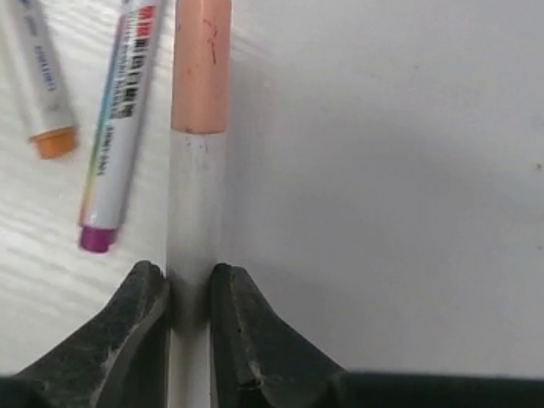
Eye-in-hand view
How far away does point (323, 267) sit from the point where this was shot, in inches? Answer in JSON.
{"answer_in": 6.9}
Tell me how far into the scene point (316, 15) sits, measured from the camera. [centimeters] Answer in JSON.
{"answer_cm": 16.4}
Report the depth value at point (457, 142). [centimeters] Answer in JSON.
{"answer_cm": 17.3}
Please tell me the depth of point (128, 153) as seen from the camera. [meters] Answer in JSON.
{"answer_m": 0.159}
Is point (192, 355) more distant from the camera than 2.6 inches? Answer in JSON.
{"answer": true}
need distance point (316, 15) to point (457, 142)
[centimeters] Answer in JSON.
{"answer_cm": 5.3}
